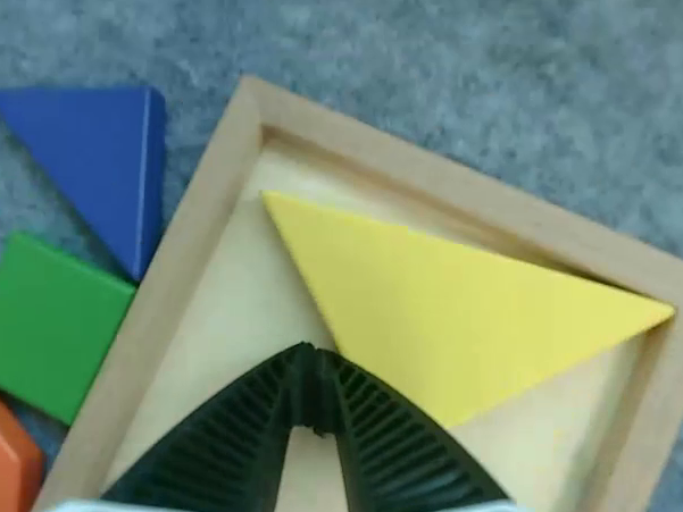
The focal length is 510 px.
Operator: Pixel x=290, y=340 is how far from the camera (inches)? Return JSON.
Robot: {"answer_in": 4.8}
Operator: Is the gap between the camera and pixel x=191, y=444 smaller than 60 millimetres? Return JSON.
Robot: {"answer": false}
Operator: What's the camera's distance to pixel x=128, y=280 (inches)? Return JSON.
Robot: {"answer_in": 5.1}
